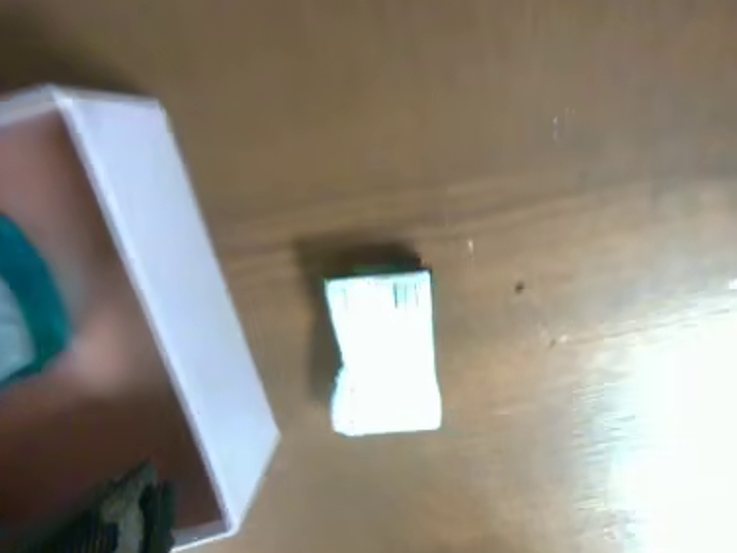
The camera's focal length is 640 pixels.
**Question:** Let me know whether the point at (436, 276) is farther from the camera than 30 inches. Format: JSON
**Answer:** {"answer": false}

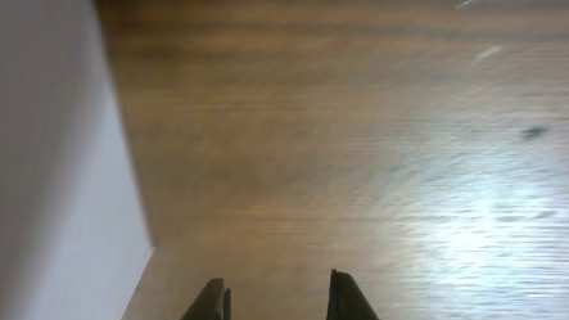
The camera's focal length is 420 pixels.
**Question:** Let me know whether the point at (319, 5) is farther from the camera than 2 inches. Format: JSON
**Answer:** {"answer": true}

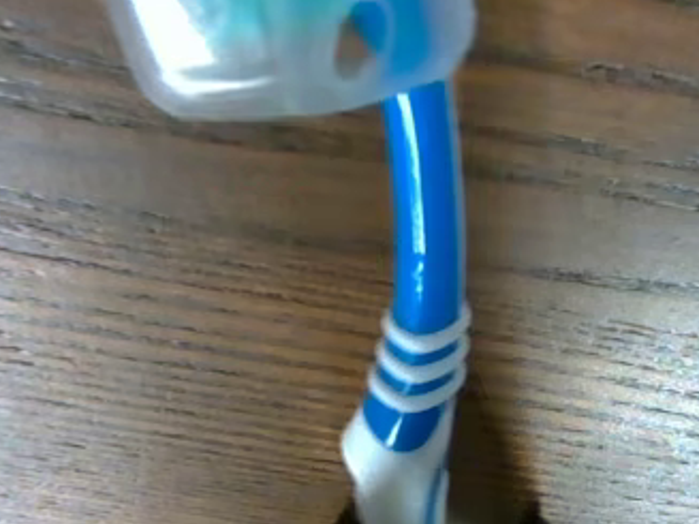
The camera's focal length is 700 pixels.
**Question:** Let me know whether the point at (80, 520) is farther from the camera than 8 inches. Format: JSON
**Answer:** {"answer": false}

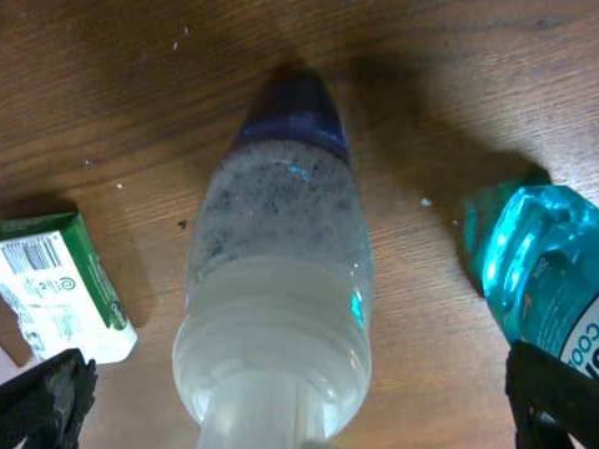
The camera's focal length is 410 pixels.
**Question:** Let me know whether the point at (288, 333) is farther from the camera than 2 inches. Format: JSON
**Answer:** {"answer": true}

